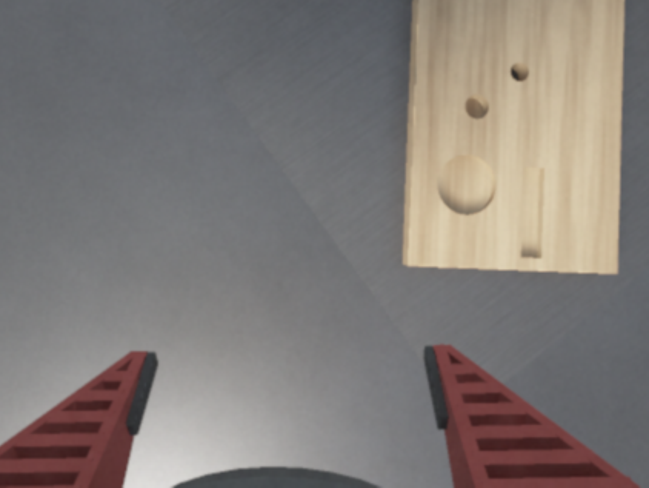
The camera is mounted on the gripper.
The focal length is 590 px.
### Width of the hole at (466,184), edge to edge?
1.0 inches

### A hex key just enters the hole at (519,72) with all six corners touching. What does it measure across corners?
0.3 inches

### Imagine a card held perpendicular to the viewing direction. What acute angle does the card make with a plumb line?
83 degrees

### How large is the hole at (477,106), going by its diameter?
0.4 inches

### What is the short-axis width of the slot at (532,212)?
0.4 inches

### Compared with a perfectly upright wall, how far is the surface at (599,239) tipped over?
90 degrees

